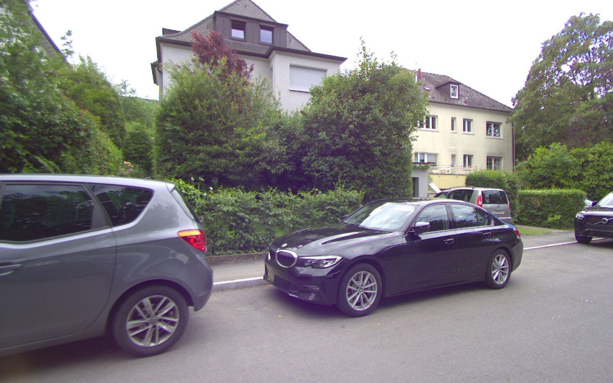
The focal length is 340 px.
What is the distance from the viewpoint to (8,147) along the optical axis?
5.44 m

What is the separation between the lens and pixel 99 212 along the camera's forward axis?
288cm

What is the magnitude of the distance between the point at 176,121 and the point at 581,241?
44.2 ft

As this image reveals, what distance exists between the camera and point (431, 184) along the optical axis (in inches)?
870

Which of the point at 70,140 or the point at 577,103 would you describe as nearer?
the point at 70,140

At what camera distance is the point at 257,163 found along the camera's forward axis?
11447 mm

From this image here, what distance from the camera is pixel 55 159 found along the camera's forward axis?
588cm

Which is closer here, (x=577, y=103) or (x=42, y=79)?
(x=42, y=79)

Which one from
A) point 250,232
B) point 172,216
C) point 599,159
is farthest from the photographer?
point 599,159

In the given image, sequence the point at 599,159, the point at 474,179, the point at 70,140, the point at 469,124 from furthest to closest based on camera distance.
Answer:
the point at 469,124 → the point at 599,159 → the point at 474,179 → the point at 70,140

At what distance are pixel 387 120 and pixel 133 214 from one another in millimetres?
10380

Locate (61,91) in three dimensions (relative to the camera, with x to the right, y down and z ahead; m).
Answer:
(-4.99, -1.96, 6.88)

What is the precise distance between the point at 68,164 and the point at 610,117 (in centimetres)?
2770

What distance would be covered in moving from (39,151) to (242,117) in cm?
807

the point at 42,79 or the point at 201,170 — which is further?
the point at 201,170

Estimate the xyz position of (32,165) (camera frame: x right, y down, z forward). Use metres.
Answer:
(-4.84, -0.44, 5.99)

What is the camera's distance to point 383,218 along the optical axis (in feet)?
20.8

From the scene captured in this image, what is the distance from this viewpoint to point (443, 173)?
24.6m

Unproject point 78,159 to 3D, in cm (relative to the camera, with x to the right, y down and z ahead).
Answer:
(-408, -55, 604)

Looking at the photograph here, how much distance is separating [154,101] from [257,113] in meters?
3.75

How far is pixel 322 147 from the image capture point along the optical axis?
40.0 ft

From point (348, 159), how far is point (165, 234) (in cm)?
936

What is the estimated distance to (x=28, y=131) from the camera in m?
5.58
